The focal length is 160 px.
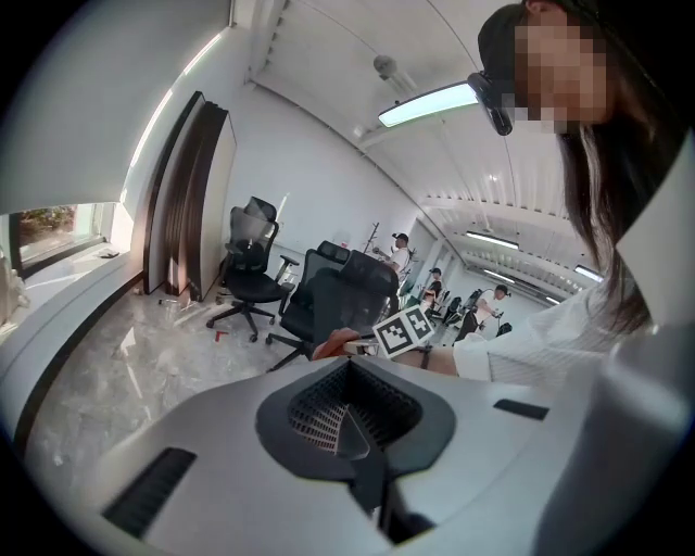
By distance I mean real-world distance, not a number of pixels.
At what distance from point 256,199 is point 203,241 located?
2.138 feet

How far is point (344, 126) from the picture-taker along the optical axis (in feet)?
6.722

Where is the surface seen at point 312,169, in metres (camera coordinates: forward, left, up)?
(2.221, 0.546, 1.628)

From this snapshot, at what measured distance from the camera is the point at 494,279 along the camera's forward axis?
176.56 inches

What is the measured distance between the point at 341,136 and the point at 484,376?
10.526 ft

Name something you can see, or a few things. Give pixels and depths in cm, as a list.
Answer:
- chair (342, 294): 73.0 cm

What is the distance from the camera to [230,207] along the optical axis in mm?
1850

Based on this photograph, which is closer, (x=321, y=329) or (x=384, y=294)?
(x=321, y=329)

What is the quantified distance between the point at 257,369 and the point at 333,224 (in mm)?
2330

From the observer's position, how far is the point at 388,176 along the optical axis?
2897 mm

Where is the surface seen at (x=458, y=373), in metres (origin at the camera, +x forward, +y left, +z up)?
(0.210, -0.177, -0.155)

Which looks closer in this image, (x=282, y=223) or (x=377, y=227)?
(x=282, y=223)

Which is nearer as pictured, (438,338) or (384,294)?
(384,294)

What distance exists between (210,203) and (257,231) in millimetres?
570

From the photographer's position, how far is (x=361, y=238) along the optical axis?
9.985ft

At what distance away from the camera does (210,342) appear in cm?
98.7

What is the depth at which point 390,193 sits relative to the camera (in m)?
3.051

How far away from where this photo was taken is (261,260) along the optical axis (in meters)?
1.592
